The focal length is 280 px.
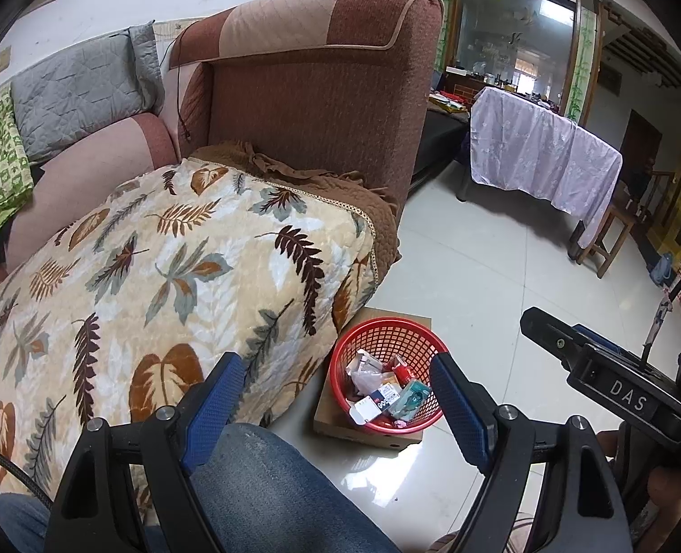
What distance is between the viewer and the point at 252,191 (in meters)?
0.578

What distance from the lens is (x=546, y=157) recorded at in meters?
1.132

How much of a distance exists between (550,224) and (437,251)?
4.023 ft

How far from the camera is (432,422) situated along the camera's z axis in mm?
357

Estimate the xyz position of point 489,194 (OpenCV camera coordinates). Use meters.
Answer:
(1.109, -0.615, 1.781)

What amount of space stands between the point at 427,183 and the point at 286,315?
1.679 metres

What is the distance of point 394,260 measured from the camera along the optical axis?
68.1 centimetres

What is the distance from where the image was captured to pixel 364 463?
55.5 centimetres

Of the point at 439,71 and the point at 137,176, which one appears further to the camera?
the point at 439,71

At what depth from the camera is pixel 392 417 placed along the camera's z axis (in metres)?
0.451

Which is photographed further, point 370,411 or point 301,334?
point 301,334

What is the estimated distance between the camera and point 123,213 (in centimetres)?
51.4

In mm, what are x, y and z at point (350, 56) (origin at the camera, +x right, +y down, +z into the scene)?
(23, -474, 454)

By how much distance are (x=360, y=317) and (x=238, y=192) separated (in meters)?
0.435

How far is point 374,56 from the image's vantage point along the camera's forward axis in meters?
0.428

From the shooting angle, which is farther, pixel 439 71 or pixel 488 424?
pixel 439 71

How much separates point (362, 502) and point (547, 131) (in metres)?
1.808

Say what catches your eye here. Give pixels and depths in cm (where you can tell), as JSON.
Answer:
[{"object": "brown sofa", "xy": [321, 99], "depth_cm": 57.2}, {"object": "red mesh basket", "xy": [386, 341]}, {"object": "flat cardboard box", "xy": [364, 435]}, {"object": "leaf-print blanket", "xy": [168, 288], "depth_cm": 35.9}]
